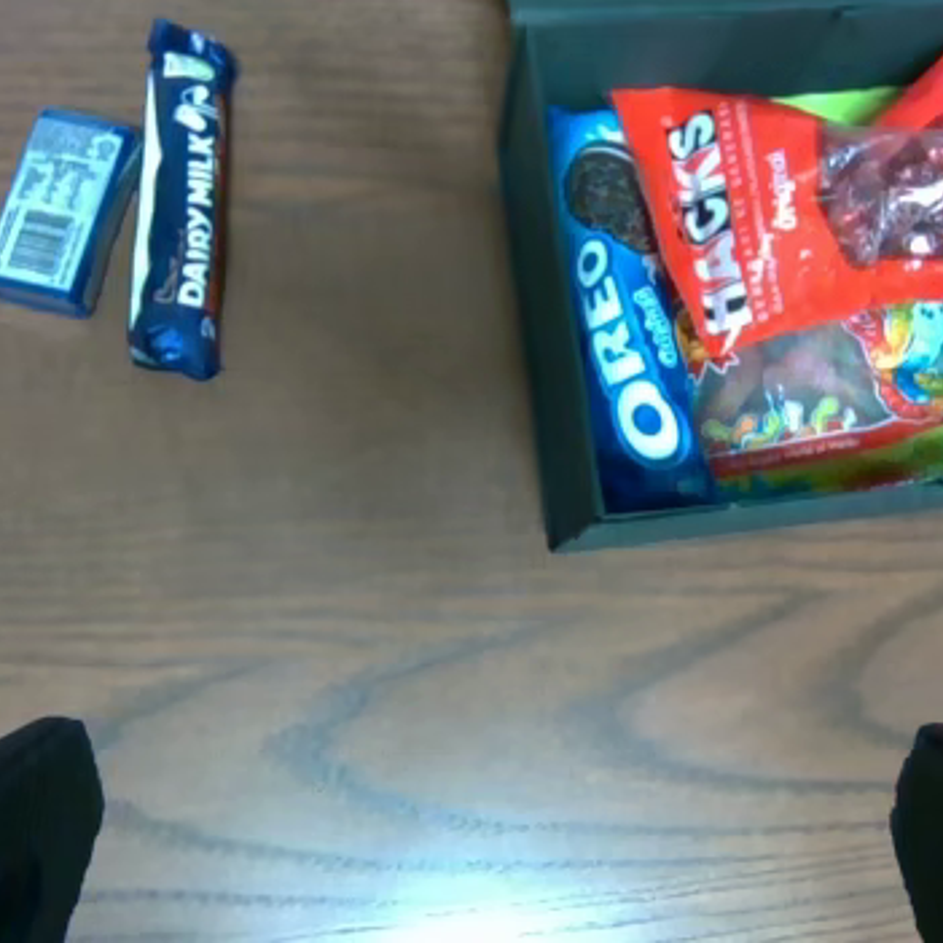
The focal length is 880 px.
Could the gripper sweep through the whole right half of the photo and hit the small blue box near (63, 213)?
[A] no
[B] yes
[A]
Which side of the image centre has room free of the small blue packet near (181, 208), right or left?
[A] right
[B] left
[A]
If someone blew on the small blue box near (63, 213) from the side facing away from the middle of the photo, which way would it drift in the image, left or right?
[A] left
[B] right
[B]
